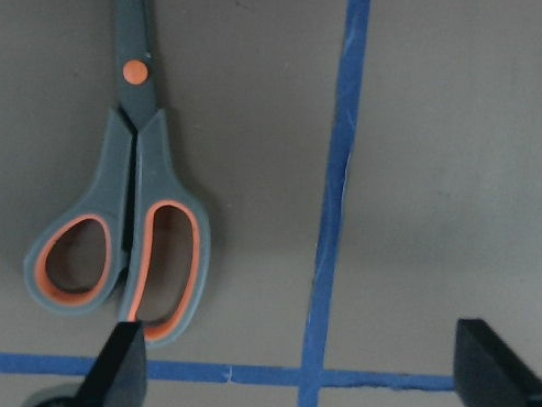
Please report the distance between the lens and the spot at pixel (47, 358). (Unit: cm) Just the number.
21.6
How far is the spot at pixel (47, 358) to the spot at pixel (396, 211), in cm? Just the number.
15.9
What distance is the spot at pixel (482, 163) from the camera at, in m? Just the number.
0.214
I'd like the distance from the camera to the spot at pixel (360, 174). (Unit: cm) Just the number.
20.8
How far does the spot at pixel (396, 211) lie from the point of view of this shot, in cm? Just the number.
21.3
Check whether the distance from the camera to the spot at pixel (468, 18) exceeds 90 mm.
Yes
